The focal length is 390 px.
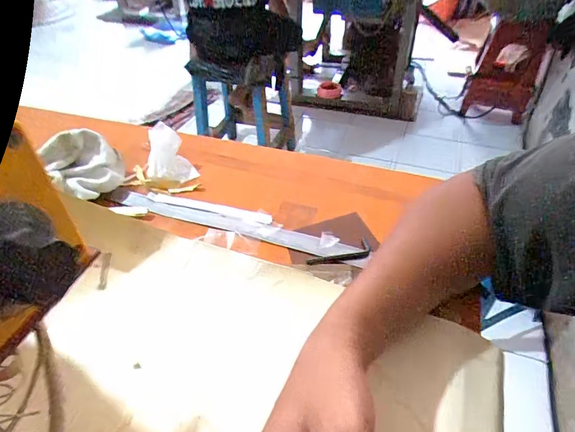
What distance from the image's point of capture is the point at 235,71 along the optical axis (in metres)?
1.666

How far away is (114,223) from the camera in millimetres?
405

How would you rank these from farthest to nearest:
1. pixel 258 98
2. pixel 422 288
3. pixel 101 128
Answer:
pixel 258 98 > pixel 101 128 > pixel 422 288

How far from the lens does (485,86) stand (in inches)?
89.17

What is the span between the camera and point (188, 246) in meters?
0.416

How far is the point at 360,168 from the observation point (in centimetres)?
54.0

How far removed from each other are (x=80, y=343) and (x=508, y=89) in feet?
8.615

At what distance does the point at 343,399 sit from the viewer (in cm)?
22.1

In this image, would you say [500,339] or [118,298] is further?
[500,339]

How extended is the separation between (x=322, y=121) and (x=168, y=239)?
2.165 metres

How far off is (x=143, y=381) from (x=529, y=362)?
1225 mm

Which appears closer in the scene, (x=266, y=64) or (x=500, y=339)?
(x=500, y=339)

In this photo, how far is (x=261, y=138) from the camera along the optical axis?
7.262ft

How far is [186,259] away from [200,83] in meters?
1.550

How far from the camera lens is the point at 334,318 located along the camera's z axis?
0.287 m

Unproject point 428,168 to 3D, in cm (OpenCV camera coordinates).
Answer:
(80.4, -27.4, 224.0)

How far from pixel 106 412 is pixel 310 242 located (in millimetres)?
251

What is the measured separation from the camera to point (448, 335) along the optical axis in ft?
1.165

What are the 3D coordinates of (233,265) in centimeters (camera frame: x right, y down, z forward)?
(-5.5, 5.0, 39.7)

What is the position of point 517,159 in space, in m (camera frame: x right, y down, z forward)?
(0.203, -0.050, 0.345)

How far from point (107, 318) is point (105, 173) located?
206 mm

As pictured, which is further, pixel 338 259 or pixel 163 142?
pixel 163 142

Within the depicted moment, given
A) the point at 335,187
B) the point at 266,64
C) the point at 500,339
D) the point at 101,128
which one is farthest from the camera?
the point at 266,64
